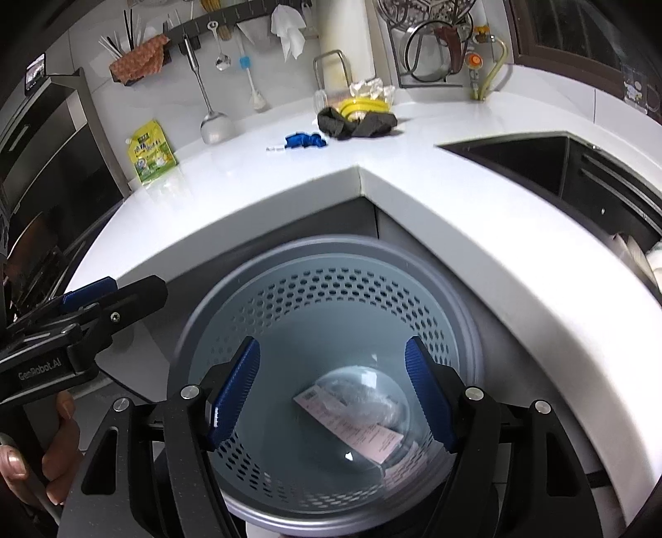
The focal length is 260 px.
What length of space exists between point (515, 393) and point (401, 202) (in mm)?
177

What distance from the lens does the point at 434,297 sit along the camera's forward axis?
20.6 centimetres

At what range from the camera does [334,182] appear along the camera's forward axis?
242mm

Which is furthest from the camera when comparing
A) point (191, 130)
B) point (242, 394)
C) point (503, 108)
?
point (191, 130)

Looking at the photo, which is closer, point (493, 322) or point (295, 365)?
point (493, 322)

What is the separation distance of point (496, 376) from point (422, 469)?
9.5 cm

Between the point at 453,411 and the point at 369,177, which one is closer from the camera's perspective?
the point at 453,411

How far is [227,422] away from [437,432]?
70 mm

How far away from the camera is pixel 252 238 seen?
0.248 meters

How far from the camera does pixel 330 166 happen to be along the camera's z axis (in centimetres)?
24.8

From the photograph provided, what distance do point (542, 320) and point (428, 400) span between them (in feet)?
0.250

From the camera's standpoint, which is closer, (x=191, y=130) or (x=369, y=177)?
(x=369, y=177)

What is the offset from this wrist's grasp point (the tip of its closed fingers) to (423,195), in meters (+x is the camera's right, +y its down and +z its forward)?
(0.067, -0.101, 0.044)

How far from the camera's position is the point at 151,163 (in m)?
0.550

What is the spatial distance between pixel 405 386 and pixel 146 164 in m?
0.857

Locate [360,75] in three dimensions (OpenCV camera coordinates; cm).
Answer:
(6.2, -46.3, 42.7)

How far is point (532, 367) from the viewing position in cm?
11.9

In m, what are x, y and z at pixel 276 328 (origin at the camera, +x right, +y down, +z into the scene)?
(-0.074, 0.060, 0.327)

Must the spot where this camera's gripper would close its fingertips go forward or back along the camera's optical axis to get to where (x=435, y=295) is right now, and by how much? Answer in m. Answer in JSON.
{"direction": "forward", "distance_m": 0.073}

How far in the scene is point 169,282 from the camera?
0.789 feet

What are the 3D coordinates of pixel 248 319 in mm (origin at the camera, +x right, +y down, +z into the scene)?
(-101, 43, 292)

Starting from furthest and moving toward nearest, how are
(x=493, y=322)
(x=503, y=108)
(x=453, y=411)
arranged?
(x=503, y=108), (x=493, y=322), (x=453, y=411)

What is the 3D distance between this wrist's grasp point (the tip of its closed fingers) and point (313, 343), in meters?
0.250

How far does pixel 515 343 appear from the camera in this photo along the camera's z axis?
13.5 cm

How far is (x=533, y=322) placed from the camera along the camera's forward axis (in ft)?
0.338

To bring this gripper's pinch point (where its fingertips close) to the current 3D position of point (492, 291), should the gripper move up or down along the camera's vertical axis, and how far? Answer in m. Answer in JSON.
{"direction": "up", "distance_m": 0.032}

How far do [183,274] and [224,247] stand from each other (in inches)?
2.28
